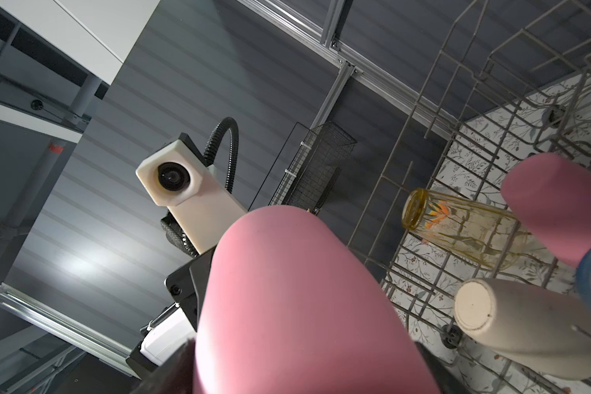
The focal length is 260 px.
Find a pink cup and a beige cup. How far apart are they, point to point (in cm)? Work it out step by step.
Pink cup: pixel (566, 206), depth ≈ 24.8 cm
Beige cup: pixel (519, 319), depth ≈ 23.1 cm
Difference across the image ≈ 11.1 cm
Depth difference = 24.8 − 23.1 = 1.7 cm
Distance = √(difference across the image² + depth difference²) = √(11.1² + 1.7²) = 11.2 cm
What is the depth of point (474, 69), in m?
0.62
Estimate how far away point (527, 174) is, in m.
0.28
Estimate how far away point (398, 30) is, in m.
0.63
